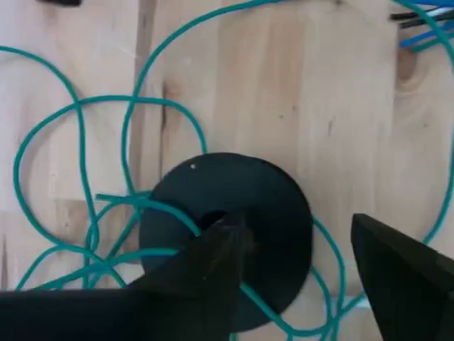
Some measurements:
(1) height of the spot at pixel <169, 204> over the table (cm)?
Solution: 1.6
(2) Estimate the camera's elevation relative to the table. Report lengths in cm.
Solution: 15.0
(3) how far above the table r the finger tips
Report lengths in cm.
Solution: 4.0
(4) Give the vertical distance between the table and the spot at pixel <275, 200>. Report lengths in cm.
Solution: 1.7
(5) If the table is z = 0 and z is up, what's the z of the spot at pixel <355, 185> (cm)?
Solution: 0.0
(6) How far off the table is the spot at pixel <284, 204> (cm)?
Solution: 1.7
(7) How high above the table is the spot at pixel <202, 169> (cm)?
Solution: 1.8
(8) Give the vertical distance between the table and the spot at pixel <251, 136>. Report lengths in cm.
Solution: 0.0
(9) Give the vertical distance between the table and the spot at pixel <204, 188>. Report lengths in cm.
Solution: 1.9
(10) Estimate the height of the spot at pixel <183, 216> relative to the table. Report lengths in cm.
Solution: 1.8
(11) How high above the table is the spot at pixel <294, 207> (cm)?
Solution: 1.6
